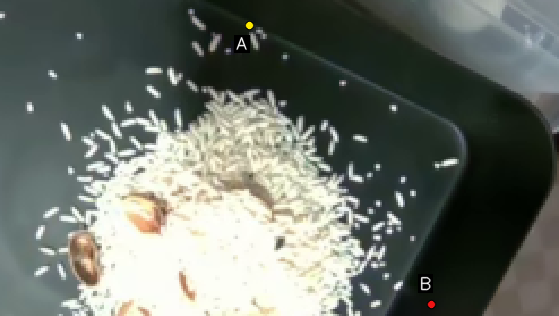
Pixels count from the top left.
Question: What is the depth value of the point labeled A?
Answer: Roughly 8.6 in

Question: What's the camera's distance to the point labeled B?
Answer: Roughly 8.9 in

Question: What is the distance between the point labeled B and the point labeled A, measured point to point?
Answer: Roughly 5.0 in

